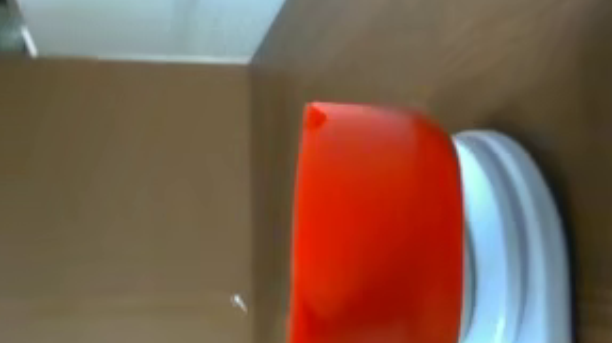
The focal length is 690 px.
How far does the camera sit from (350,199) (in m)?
0.10

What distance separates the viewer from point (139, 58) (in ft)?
3.94

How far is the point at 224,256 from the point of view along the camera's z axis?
1177 millimetres

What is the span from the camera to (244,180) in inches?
47.40

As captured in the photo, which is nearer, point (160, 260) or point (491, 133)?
point (491, 133)

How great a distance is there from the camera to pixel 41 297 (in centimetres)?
110.2

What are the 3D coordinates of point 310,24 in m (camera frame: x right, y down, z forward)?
(0.005, -0.173, 0.825)

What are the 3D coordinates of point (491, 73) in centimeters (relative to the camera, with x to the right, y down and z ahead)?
(11.0, -5.8, 41.5)

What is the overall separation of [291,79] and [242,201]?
33.7 centimetres

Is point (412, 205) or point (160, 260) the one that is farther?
point (160, 260)

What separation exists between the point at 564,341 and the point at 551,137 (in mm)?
103

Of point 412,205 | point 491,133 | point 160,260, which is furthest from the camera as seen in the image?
point 160,260

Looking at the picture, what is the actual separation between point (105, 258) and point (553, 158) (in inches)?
36.07

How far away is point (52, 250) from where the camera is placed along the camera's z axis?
111.7cm

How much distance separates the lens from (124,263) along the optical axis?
1.14 meters

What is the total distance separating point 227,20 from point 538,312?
80.0cm

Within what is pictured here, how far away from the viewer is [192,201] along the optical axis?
1179 millimetres

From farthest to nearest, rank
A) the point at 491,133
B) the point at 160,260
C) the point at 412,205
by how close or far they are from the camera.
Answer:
the point at 160,260, the point at 491,133, the point at 412,205

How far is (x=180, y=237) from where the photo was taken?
1165 mm

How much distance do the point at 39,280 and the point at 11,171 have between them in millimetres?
184

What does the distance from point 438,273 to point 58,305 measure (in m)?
1.11

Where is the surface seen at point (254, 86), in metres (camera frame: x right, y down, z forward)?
(-0.086, -0.142, 1.167)
